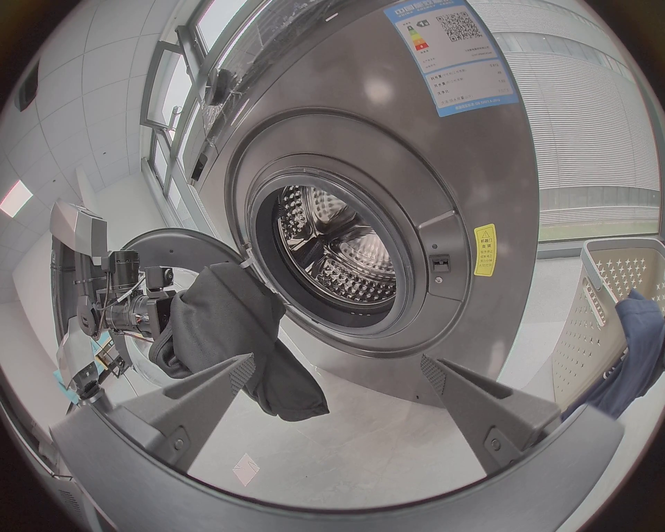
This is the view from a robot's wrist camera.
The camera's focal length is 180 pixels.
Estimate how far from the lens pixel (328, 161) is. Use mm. approx. 180 millimetres
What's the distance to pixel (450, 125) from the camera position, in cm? approx. 9.9 centimetres
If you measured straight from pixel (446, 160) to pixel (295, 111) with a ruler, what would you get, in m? approx. 0.157 metres
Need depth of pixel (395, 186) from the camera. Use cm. approx. 16.0 centimetres
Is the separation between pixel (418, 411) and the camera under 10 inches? no
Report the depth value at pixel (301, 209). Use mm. approx. 598 millimetres
